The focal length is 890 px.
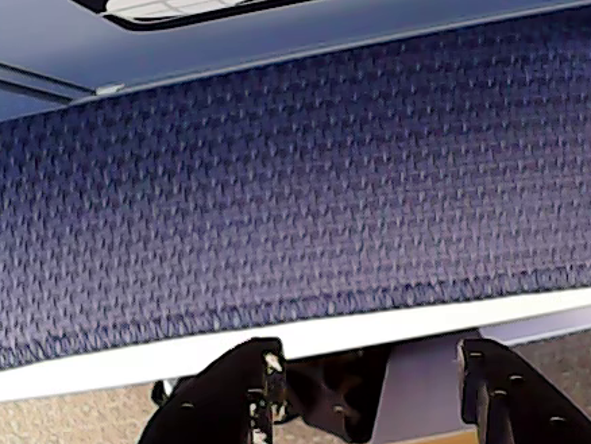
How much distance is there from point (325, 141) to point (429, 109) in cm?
3.0

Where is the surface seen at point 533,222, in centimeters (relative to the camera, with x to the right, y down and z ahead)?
(6.7, 0.0, 24.6)

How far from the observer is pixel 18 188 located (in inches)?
10.24

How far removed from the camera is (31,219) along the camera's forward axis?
262mm

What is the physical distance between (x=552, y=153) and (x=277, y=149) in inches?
3.04

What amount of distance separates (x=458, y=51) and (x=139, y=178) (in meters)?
0.10

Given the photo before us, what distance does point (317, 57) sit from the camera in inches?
9.62

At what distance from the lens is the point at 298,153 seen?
0.818 feet

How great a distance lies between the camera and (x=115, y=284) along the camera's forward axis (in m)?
0.26

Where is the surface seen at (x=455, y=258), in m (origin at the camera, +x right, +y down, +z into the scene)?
(0.045, 0.010, 0.250)

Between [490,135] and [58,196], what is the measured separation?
0.410 feet

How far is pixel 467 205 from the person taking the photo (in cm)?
24.7

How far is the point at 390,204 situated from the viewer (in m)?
0.25

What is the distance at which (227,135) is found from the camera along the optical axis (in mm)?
250

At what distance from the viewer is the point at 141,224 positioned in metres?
0.26

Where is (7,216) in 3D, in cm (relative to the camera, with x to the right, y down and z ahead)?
(-8.4, -0.1, 26.2)

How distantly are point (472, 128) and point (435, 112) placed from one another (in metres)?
0.01

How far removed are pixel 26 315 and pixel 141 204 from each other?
0.05m
